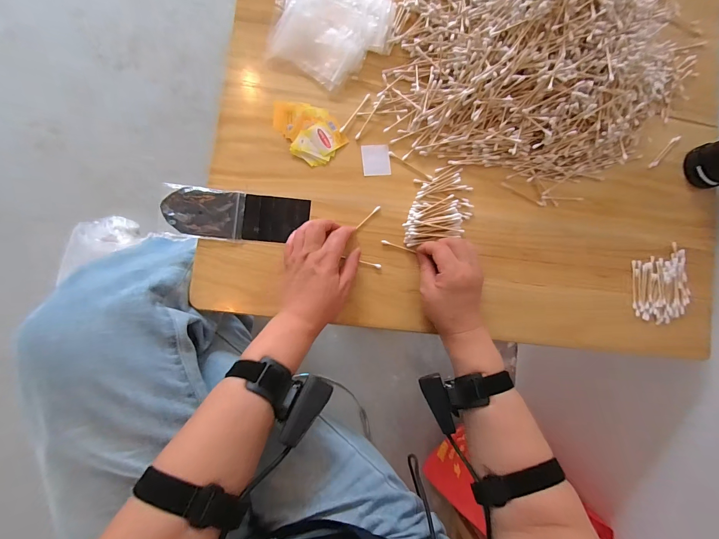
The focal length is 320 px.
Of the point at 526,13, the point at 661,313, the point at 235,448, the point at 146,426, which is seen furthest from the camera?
the point at 661,313

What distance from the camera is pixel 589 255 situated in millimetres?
490

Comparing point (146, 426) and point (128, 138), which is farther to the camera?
point (128, 138)

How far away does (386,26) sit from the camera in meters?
0.438

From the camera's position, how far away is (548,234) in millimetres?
480

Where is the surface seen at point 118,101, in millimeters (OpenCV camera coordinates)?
(-666, -465, 895)

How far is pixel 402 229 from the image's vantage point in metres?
0.447

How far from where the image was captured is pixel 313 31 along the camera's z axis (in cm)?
43.3

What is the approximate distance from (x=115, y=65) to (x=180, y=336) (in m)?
0.937

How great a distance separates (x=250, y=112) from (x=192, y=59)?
2.390 ft

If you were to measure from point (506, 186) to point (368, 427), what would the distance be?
0.744m

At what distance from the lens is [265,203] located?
0.427 metres

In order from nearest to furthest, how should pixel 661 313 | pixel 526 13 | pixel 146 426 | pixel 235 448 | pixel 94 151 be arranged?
1. pixel 235 448
2. pixel 146 426
3. pixel 526 13
4. pixel 661 313
5. pixel 94 151

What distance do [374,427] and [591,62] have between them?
91.1 cm

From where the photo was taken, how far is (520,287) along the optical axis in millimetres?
470

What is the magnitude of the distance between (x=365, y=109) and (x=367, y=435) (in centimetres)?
82.4

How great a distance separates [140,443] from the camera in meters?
0.310

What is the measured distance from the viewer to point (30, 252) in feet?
3.008

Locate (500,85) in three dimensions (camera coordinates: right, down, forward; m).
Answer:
(0.190, -0.247, 0.434)

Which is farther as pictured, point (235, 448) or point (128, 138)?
point (128, 138)

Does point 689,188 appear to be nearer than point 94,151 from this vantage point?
Yes

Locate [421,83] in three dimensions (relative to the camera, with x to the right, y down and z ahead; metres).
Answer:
(0.087, -0.263, 0.457)

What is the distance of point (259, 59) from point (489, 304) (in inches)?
18.01
